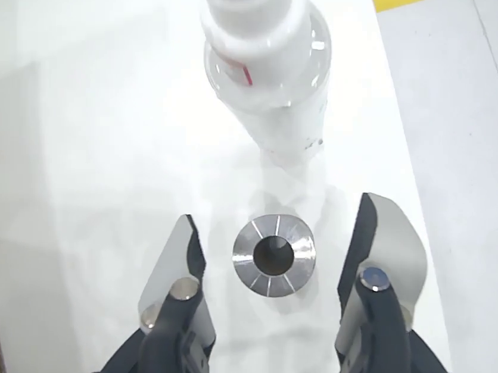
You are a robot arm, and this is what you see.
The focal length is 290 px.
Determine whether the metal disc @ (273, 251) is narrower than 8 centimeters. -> Yep.
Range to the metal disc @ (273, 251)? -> 5.2 inches.
